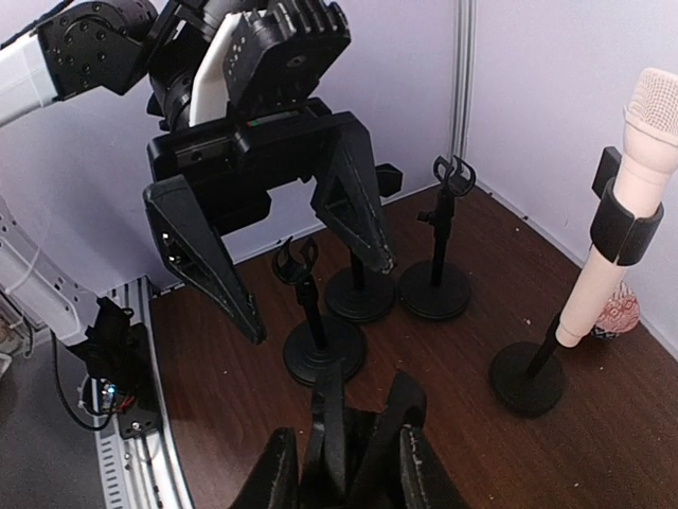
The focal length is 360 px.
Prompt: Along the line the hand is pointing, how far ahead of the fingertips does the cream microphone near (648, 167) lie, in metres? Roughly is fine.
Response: 0.09 metres

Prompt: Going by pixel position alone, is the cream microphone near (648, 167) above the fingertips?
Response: yes

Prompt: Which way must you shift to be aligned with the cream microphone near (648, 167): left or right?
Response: right

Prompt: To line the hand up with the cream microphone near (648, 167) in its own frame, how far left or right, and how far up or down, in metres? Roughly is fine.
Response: right by 0.17 metres; up by 0.07 metres

